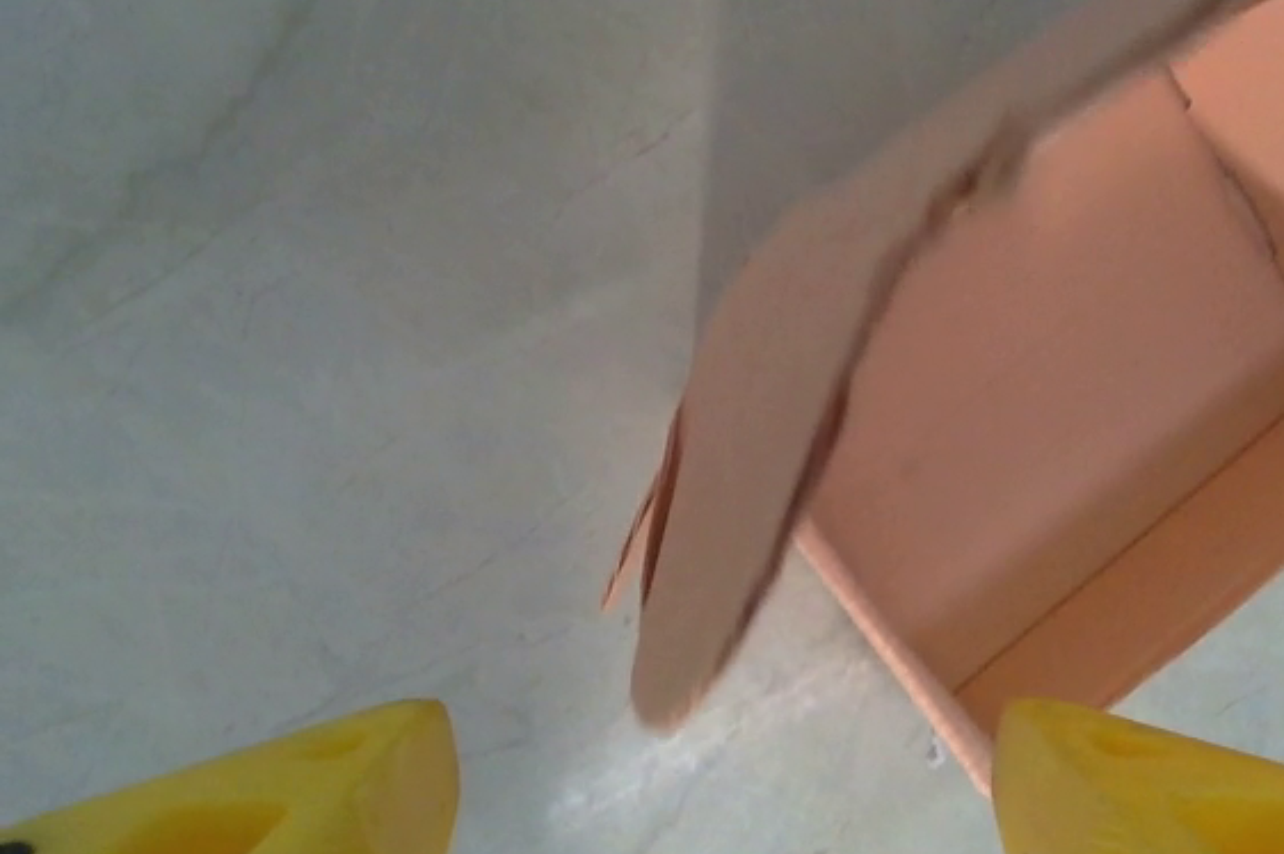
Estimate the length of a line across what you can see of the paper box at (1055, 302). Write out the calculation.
Real span ≈ 13.3 cm
Opposite edges: (924, 122), (1261, 583)
Span in the image = √((1261 − 924)² + (583 − 122)²) = 571 px
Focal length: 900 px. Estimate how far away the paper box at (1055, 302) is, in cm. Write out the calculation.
Distance from the camera = focal length × real span ÷ span in the image = 900 × 13.3 ÷ 571 = 21.0 cm
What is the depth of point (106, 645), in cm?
19.3
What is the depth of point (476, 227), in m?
0.197
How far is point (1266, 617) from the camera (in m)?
0.248
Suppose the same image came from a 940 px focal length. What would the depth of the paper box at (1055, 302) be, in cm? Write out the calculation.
Distance from the camera = focal length × real span ÷ span in the image = 940 × 13.3 ÷ 571 = 21.9 cm
